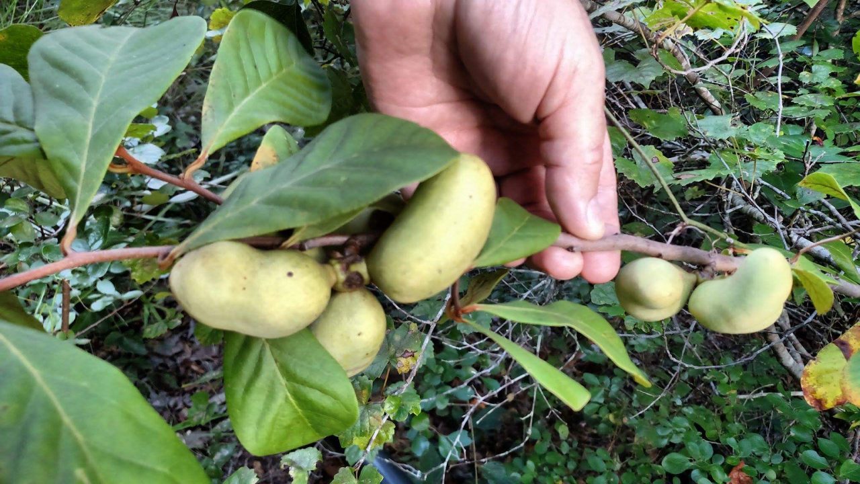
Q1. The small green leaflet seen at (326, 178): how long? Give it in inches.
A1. 4.2in

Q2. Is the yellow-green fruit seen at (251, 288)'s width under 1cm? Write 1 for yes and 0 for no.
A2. 0

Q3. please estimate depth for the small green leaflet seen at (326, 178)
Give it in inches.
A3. 9.1in

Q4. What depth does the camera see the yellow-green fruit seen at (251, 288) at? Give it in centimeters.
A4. 23.4cm

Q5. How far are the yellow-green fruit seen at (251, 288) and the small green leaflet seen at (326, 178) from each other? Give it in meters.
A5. 0.050m

